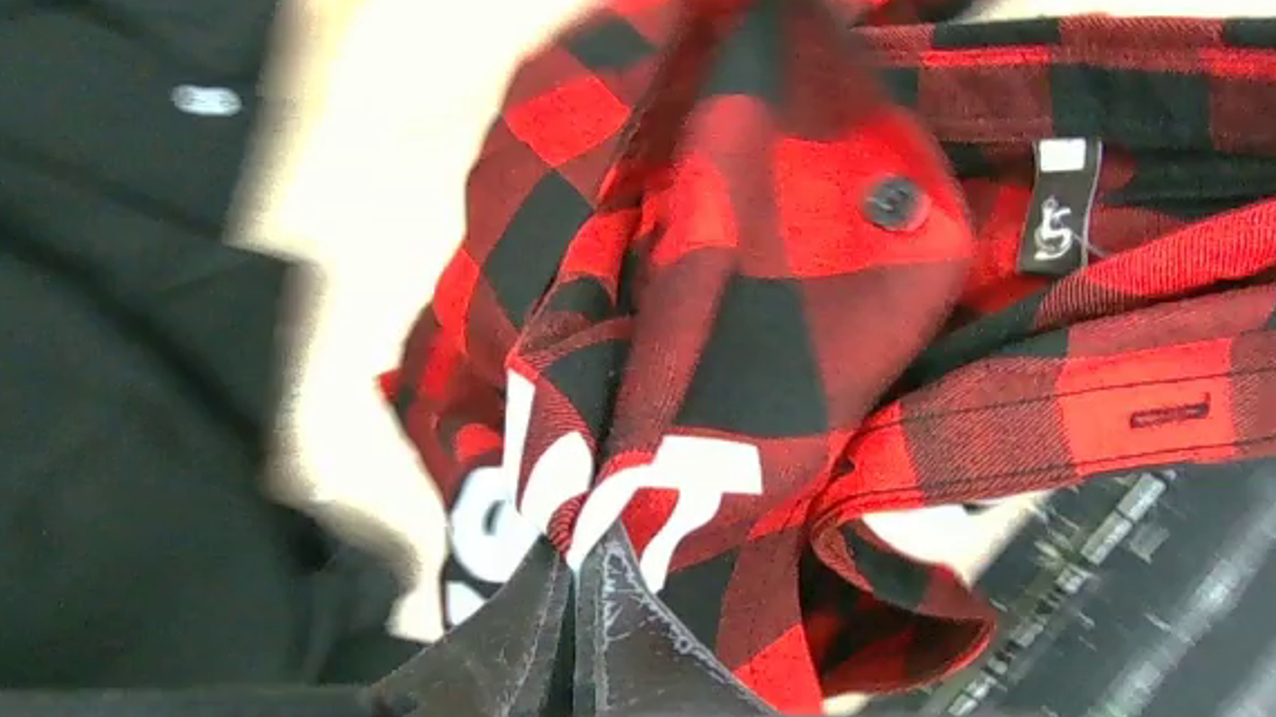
Determine the physical width of the small black label at <1066, 164>. A rough figure will do.
13 millimetres or so.

What length does the small black label at <1066, 164> have? A rough figure will do.
That's around 31 millimetres.

I need the actual distance from the shirt at <748, 310> to the small black label at <1066, 164>, not the on-screen one. A rough figure will do.
Looks like 90 millimetres.

how far away is the shirt at <748, 310> from the camera in this shot
A rough figure will do.
Roughly 171 millimetres from the viewpoint.

What is the depth value of the small black label at <1066, 164>? A rough figure will do.
The depth is 199 millimetres.

